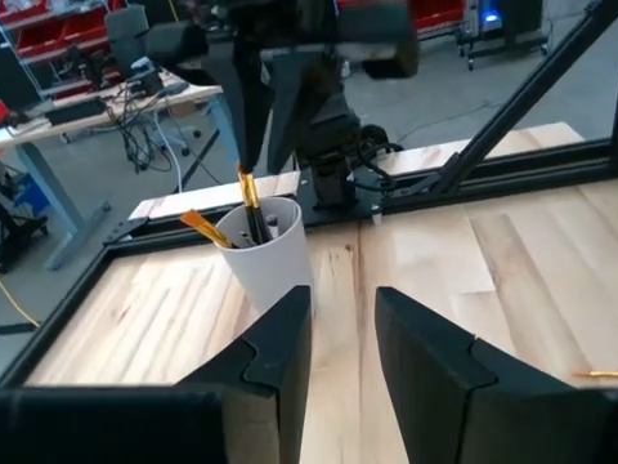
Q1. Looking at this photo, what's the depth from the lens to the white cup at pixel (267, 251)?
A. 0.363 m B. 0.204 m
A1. A

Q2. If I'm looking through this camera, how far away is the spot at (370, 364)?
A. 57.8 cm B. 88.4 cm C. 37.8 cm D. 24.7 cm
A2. C

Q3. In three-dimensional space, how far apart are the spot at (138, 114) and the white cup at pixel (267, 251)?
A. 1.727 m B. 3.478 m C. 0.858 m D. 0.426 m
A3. A

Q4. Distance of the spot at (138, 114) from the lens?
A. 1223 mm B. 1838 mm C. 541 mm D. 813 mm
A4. B

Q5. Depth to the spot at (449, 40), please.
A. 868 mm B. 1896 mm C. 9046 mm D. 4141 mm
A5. D

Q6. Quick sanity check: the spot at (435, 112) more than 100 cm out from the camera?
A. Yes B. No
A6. A

